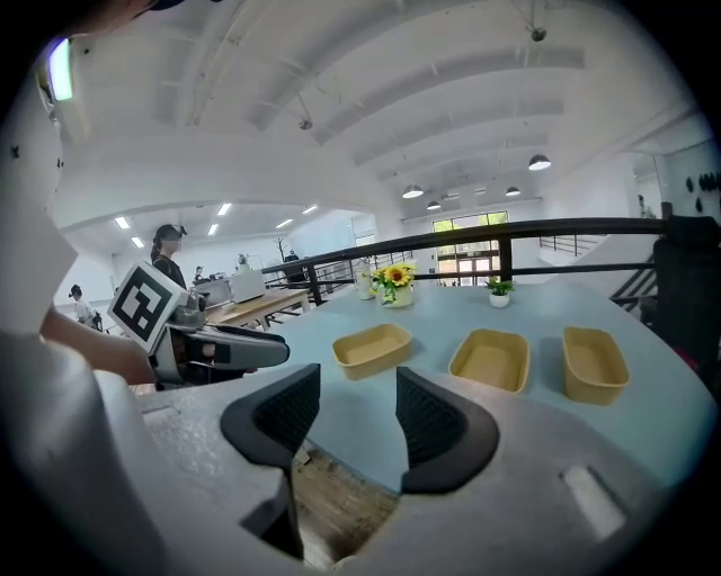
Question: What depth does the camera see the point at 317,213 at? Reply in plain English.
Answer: The estimated depth of the point at 317,213 from the camera is 19.0 feet.

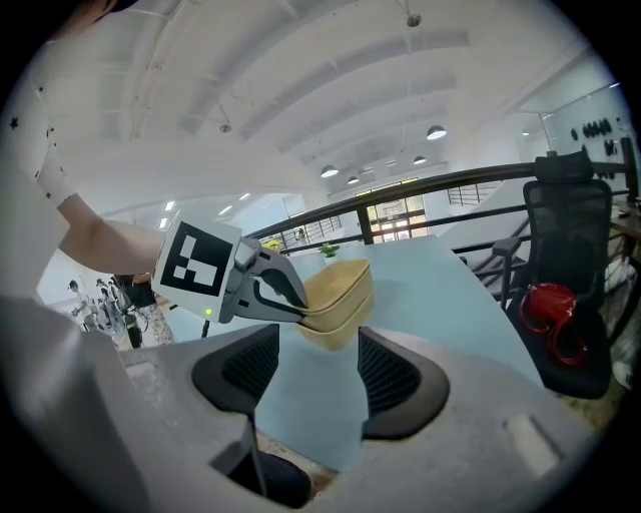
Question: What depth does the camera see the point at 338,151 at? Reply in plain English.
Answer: The estimated depth of the point at 338,151 from the camera is 16.1 feet.

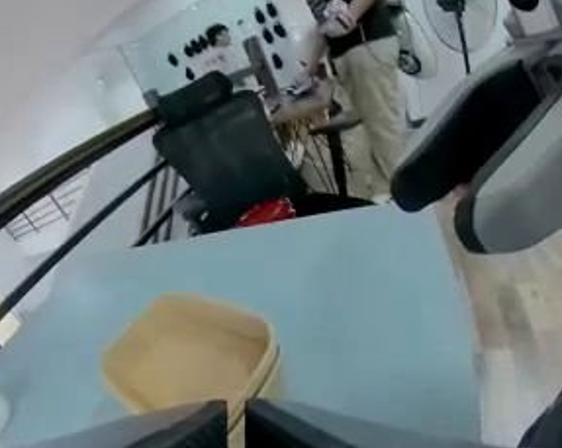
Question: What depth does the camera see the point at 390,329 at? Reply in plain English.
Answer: The estimated depth of the point at 390,329 from the camera is 0.9 feet.

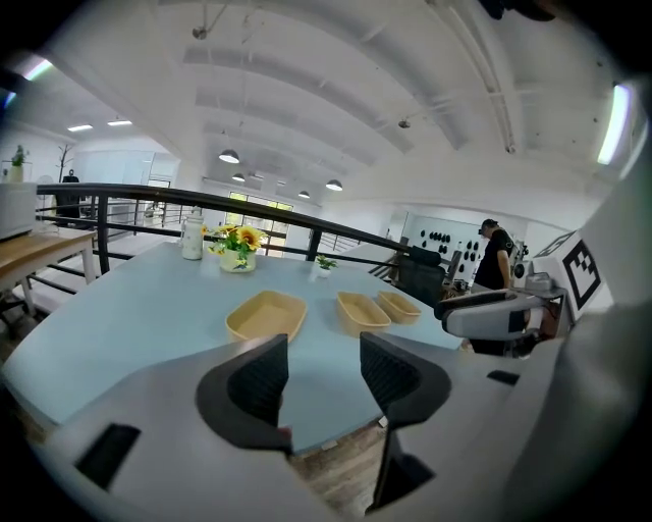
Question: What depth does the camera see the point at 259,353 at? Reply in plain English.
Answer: The estimated depth of the point at 259,353 from the camera is 0.2 feet.

